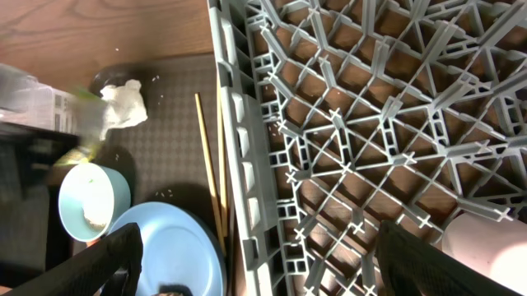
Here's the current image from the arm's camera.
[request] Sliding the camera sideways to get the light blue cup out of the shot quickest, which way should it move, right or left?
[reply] right
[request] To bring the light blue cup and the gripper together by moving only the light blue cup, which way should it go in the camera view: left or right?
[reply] right
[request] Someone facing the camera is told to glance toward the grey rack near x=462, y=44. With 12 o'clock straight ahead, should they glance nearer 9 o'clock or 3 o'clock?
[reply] 9 o'clock
